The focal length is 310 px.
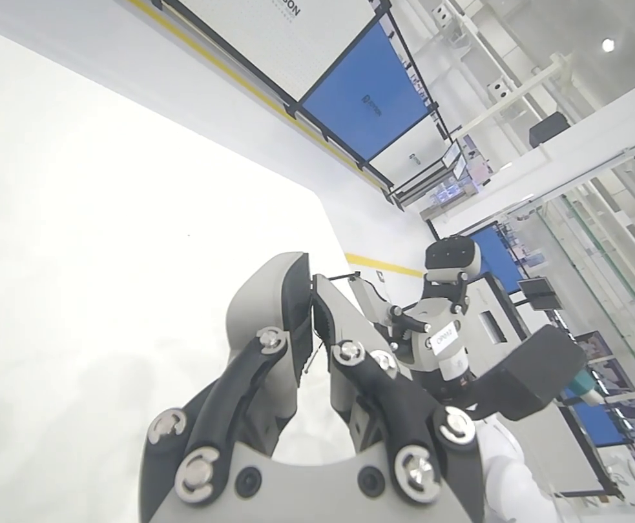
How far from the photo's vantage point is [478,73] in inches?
182.84

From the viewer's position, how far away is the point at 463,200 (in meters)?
4.347

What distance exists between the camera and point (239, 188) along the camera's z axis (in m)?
0.523

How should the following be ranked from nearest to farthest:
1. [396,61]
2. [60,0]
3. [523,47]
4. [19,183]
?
[19,183] < [60,0] < [396,61] < [523,47]

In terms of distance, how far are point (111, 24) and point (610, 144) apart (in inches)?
175.56

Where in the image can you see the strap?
(345, 276)

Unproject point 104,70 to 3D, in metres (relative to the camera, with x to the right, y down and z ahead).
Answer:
(-0.962, -0.861, 1.329)

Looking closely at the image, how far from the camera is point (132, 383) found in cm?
25.5

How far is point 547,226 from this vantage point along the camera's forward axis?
441.4 centimetres

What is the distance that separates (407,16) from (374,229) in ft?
13.184

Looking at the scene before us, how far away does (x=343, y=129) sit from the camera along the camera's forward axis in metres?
3.053

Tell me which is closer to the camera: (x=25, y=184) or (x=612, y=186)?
(x=25, y=184)

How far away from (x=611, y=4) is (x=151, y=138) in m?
5.147

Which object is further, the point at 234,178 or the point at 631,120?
the point at 631,120

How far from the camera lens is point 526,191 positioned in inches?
147.41

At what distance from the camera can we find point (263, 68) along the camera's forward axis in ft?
7.674

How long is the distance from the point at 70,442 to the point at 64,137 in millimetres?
313

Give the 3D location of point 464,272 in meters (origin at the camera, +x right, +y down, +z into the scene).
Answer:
(0.145, 0.011, 0.288)
